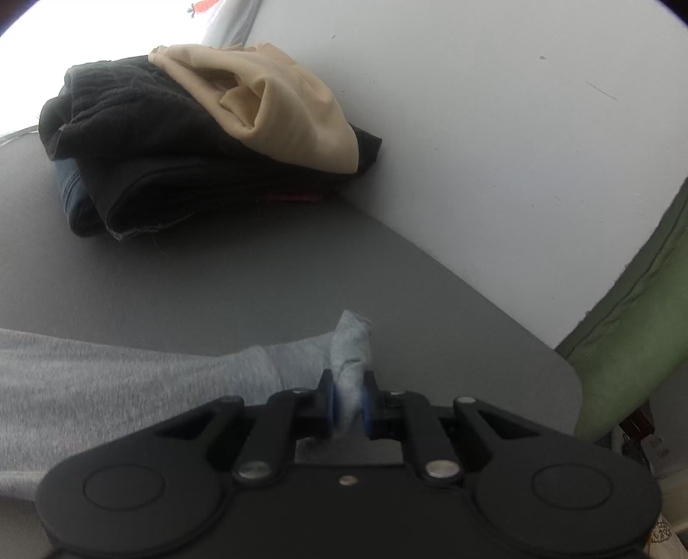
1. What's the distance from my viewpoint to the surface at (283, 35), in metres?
Roughly 0.371 metres from the viewpoint.
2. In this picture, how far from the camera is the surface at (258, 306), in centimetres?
Around 20.9 centimetres.
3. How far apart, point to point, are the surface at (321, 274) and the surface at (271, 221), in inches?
Straight line: 3.1 inches.
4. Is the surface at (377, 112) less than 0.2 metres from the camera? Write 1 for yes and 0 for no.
0
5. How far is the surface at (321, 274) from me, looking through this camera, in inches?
The camera is 10.4 inches from the surface at (321, 274).
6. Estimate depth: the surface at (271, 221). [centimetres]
It's roughly 29.5 centimetres from the lens.
